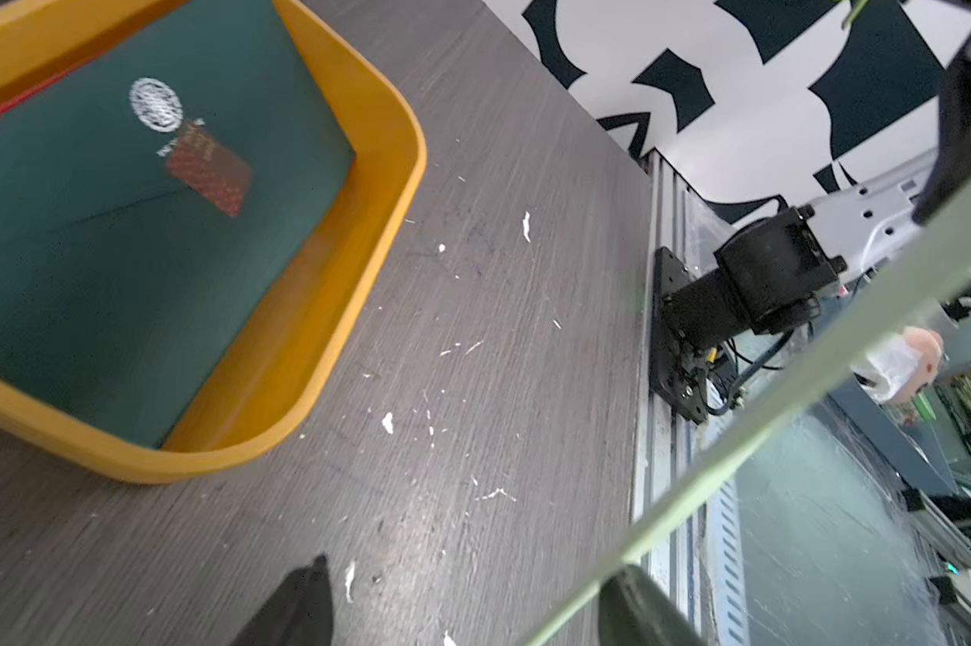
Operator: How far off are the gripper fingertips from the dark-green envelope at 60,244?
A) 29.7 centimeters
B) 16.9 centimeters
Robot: B)
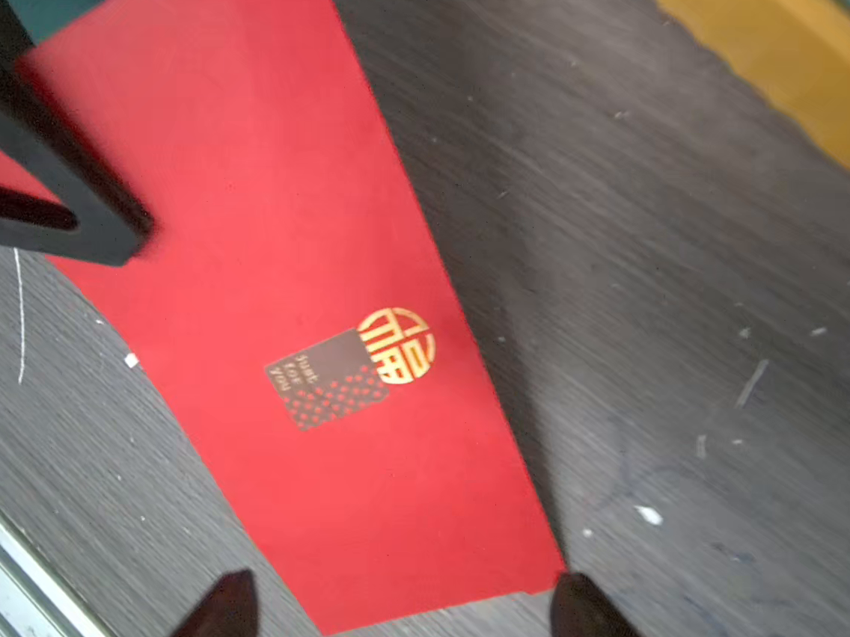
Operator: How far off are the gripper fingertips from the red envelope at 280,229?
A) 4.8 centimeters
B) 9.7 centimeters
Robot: B)
